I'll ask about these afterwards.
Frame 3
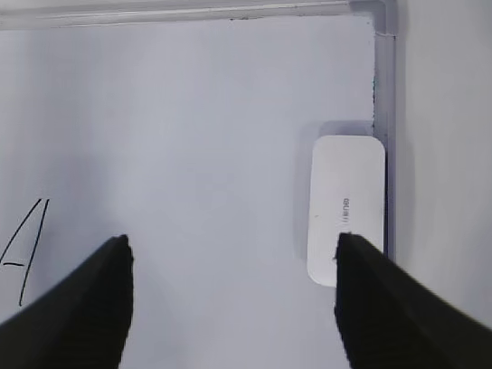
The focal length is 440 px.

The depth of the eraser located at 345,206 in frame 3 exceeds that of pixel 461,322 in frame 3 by 312 mm.
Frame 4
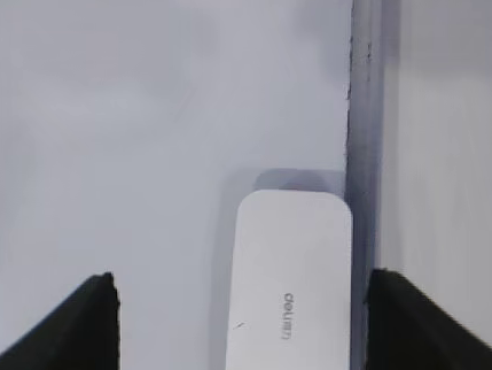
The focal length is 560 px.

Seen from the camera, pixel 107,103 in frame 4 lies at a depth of 363 mm.
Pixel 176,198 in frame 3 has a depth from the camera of 451 mm.
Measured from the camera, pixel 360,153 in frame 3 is 398 mm away.
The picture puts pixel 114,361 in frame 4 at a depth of 118 mm.
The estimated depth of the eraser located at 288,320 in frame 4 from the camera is 281 mm.
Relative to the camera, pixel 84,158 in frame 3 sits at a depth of 481 mm.
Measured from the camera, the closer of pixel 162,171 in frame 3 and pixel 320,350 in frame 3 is pixel 320,350 in frame 3.
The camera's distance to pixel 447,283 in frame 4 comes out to 308 mm.
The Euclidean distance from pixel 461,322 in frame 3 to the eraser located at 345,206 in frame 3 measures 316 mm.
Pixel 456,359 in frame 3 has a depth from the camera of 68 mm.
